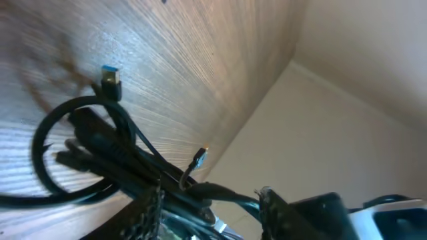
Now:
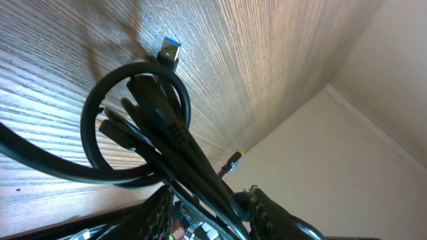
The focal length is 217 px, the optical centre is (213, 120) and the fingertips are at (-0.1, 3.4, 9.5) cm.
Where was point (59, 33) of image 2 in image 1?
out of view
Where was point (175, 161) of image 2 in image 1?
[121, 172]
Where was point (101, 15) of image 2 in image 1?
[34, 60]
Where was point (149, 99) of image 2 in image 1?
[89, 127]
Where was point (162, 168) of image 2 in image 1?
[115, 180]
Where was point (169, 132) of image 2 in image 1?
[112, 150]
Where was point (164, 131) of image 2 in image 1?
[107, 150]
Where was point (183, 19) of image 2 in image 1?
[116, 42]
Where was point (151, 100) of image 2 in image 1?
[92, 127]
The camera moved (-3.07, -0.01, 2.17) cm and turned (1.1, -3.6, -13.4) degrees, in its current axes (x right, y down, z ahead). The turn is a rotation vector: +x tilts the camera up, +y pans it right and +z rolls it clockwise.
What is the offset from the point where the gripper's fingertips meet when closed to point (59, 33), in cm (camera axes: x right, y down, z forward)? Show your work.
Match in image 1: out of view, so can't triangulate
Estimated depth ≈ 12.0 cm
Right of the camera = (x - centre x) × depth / focal length = (59 - 213) × 12.0 / 217 = -8.5 cm
Down from the camera = (y - centre y) × depth / focal length = (33 - 120) × 12.0 / 217 = -4.8 cm
From the fingertips = (right, down, depth) - fingertips = (-8.5, -4.8, 12.0) - (-0.1, 3.4, 9.5) = (-8.4, -8.2, 2.5) cm
Would the fingertips close on that exact spot? no
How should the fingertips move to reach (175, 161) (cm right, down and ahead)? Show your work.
Match in image 1: (121, 172)
Lens distortion: small
Corrected for the turn = (121, 172) rotated by (-1.1, 3.6, 13.4) degrees = (127, 154)
Disparity in x = 127 - 175 = -48 px
Pixels from centre = 127 - 213 = -86 px
Depth = (focal length × move right - pixels from centre × move ahead) / disparity = (217 × (-3.07) - (-86) × 2.17) / (-48) = (-666.19 - (-186.62)) / (-48) = -479.57 / (-48) = 10.0 cm
Right of the camera = (x - centre x) × depth / focal length = (175 - 213) × 10.0 / 217 = -1.8 cm
Down from the camera = (y - centre y) × depth / focal length = (161 - 120) × 10.0 / 217 = 1.9 cm
From the fingertips = (right, down, depth) - fingertips = (-1.8, 1.9, 10.0) - (-0.1, 3.4, 9.5) = (-1.7, -1.5, 0.5) cm
Would the fingertips close on that exact spot? maybe
